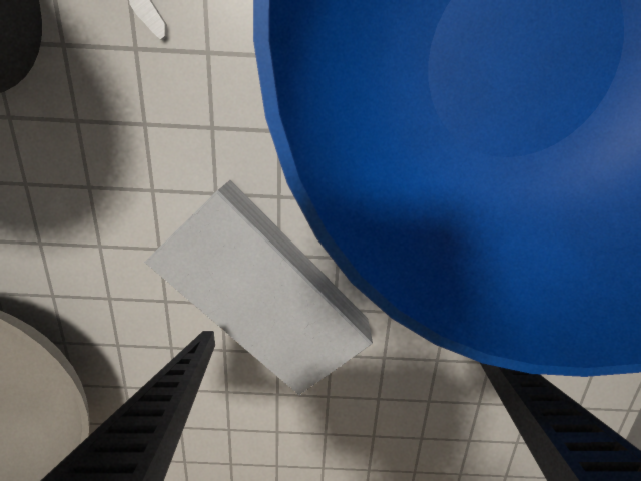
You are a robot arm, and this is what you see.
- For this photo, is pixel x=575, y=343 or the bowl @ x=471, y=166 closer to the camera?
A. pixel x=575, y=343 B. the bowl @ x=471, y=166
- A. pixel x=575, y=343
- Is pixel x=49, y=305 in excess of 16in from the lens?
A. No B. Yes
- A. No
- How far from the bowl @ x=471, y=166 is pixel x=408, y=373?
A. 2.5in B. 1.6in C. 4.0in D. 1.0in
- C. 4.0in
